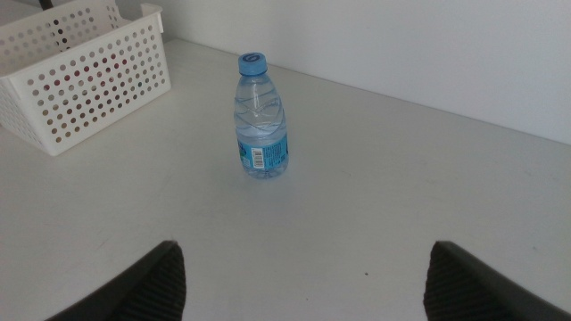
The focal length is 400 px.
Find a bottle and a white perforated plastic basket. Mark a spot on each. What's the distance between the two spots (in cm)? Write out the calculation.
Bottle: pixel (259, 108), depth ≈ 47.5 cm
White perforated plastic basket: pixel (84, 71), depth ≈ 58.6 cm
Offset across the image ≈ 26.8 cm
Depth offset = 58.6 − 47.5 = 11.1 cm
Distance = √(offset across the image² + depth offset²) = √(26.8² + 11.1²) = 29.0 cm
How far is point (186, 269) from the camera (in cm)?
44.3
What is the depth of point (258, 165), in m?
0.519
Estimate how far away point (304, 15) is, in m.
0.697
